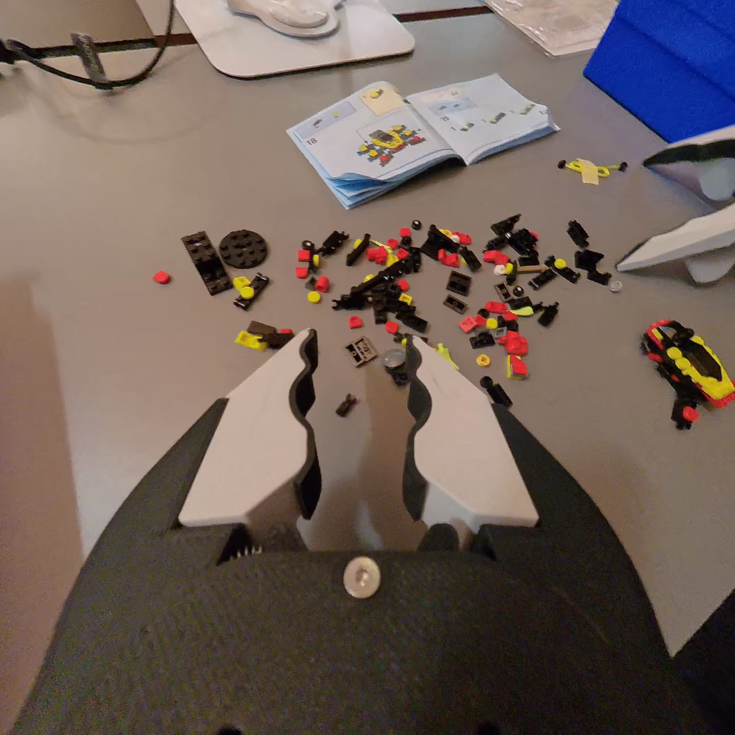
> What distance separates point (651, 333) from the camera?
Approximately 0.218 m.
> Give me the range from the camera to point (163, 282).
Approximately 0.198 m.
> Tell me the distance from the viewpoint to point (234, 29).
Approximately 0.311 m.
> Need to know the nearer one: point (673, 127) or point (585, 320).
Point (585, 320).
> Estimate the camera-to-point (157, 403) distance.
Approximately 0.172 m.
